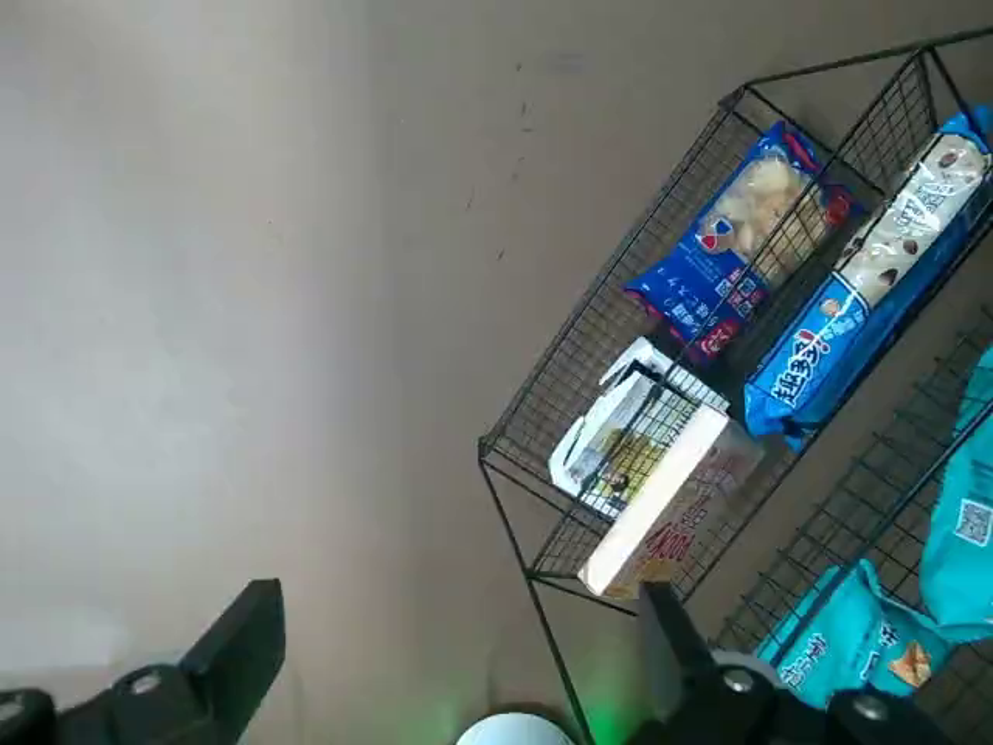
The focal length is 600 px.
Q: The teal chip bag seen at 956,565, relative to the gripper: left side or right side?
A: right
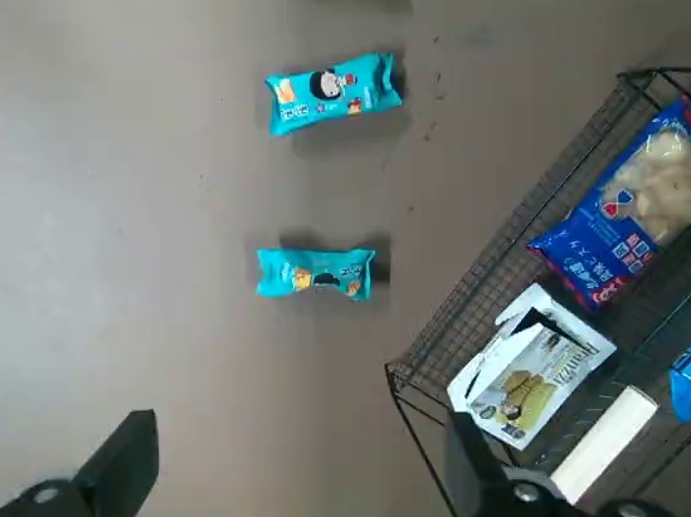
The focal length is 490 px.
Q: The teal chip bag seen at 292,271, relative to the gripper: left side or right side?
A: left
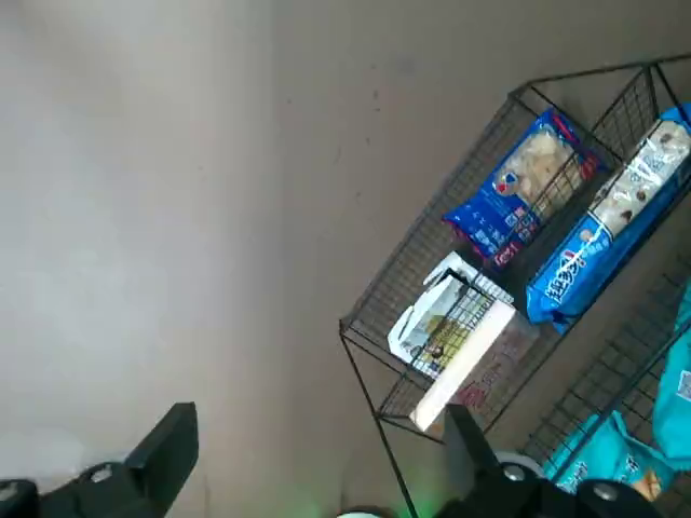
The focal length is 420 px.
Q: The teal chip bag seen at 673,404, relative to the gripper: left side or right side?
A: right
